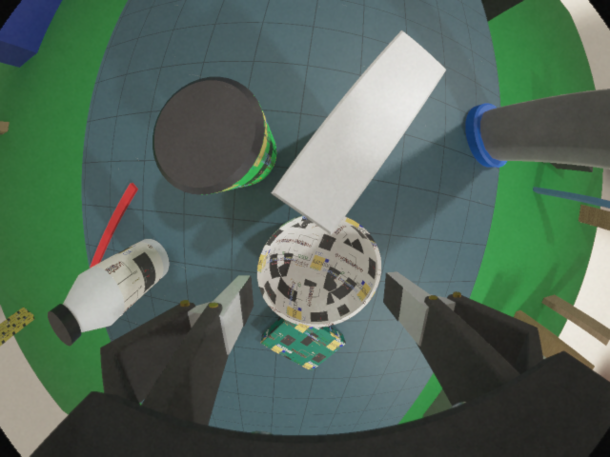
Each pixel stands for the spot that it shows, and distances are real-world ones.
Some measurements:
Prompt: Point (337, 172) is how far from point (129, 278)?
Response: 204 millimeters.

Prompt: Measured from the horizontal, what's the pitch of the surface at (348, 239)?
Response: 54 degrees.

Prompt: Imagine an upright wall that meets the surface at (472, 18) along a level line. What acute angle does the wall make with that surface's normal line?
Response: 0 degrees.

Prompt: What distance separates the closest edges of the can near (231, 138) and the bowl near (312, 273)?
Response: 42 millimeters.

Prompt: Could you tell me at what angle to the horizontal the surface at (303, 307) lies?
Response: 70 degrees.

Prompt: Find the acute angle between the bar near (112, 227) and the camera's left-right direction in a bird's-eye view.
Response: 44 degrees.

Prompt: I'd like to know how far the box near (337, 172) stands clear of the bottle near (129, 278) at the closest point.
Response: 163 millimeters.

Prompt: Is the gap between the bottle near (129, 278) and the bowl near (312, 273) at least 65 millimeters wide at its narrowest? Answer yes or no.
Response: Yes.

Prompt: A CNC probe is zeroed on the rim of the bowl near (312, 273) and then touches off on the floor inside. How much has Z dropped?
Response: 52 millimeters.

